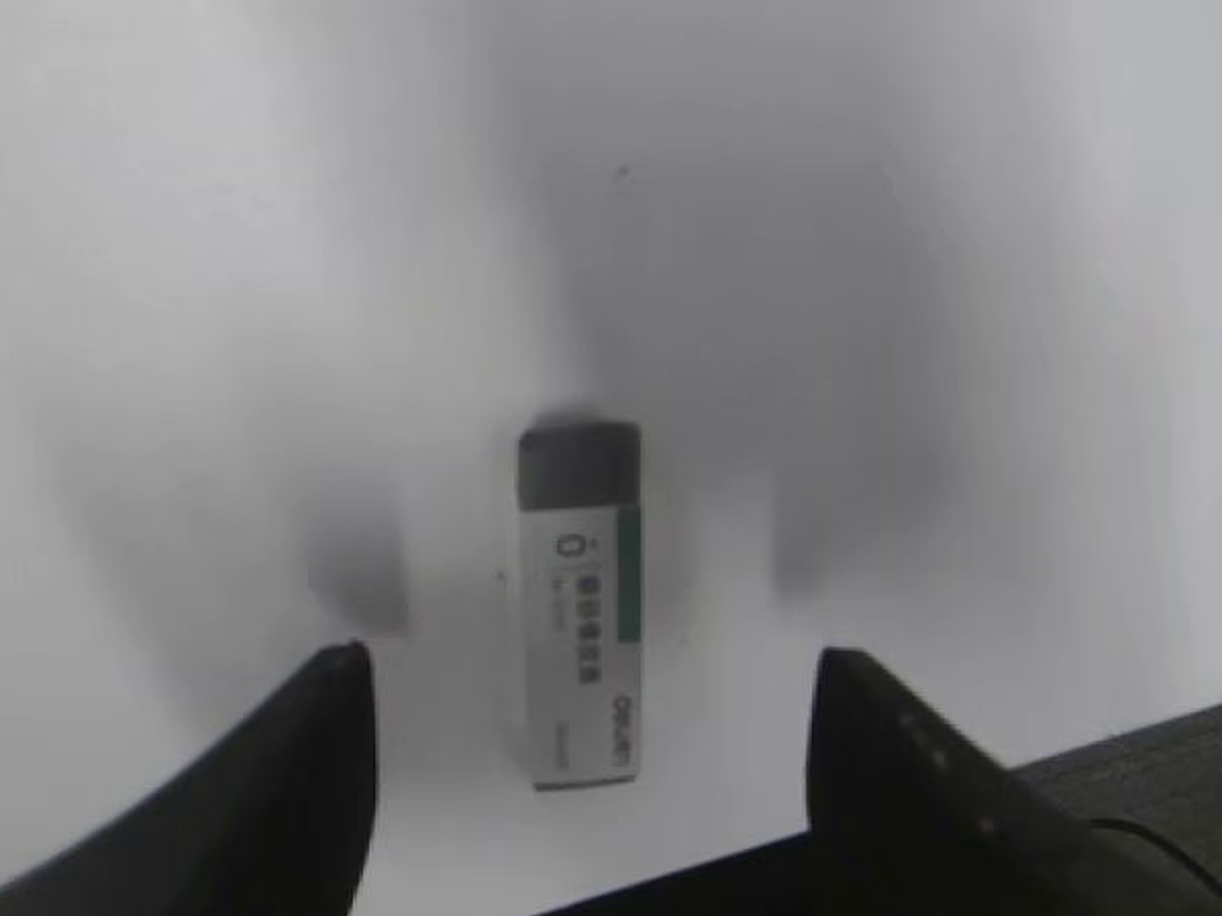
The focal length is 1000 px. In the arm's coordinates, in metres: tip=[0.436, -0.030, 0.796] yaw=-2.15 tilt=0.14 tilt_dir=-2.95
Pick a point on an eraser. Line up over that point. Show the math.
Eraser: pixel (580, 600)
Going straight down, the gripper lands at: (577, 660)
Error right in the image ≈ 0.001 m
Error up in the image ≈ 0.010 m
Image right, in the arm's axes = (cos(yaw), sin(yaw)) = (cos(-2.15), sin(-2.15)) = (-0.547, -0.837)
Image up, in the arm's axes = (-sin(yaw), cos(yaw)) = (0.837, -0.547)
Move = error right · image right + error up · image up = 0.001 · (-0.547, -0.837) + 0.010 · (0.837, -0.547) = (0.008, -0.006) m
Goal = tip + move = (0.436, -0.030) + (0.008, -0.006) = (0.444, -0.036) m
Distance to move = √(0.008² + (-0.006)²) = 0.010 m
Lined up already (within 0.02 m)? 0.010 < 0.02, so yes
